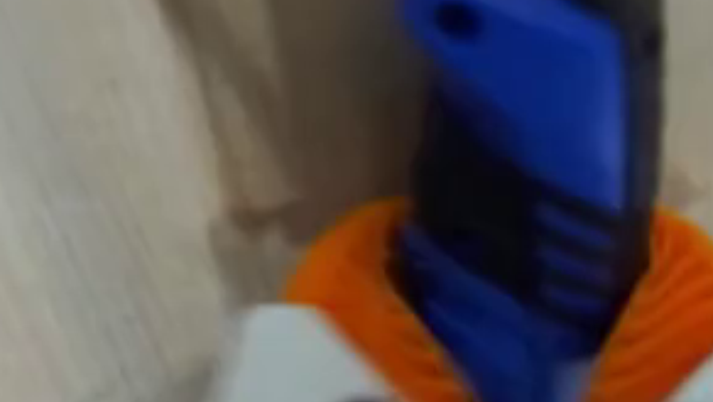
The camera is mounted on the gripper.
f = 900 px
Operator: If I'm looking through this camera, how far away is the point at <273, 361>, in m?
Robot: 0.146 metres
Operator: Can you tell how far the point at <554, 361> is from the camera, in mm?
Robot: 166 millimetres
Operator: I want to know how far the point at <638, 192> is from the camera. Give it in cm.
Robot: 15.3 centimetres
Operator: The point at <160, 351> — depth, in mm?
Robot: 220 millimetres
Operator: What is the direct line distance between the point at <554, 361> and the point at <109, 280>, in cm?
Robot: 10.0 centimetres
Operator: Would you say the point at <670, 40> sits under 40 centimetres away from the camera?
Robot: yes
